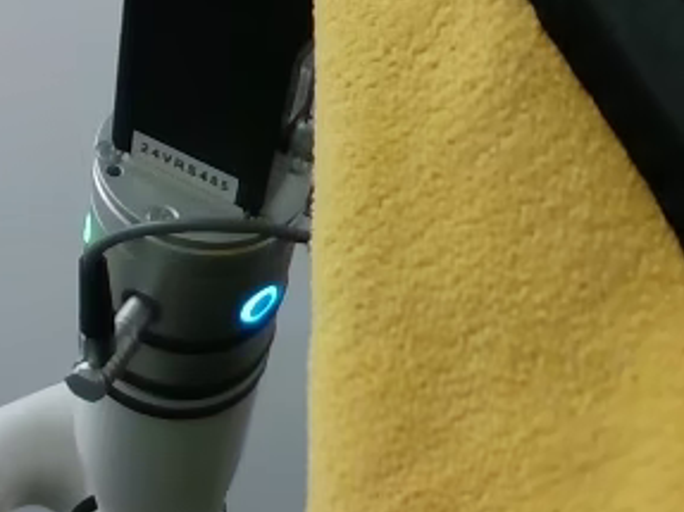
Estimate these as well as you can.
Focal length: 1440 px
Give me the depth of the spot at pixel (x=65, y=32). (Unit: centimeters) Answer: 70.6
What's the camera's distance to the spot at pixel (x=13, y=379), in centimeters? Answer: 70.7
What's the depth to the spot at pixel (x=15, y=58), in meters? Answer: 0.706
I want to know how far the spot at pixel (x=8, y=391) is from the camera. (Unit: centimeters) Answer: 70.7
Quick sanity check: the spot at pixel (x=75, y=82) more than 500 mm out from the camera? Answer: yep
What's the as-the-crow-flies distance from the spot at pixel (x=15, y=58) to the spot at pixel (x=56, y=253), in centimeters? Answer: 9.5
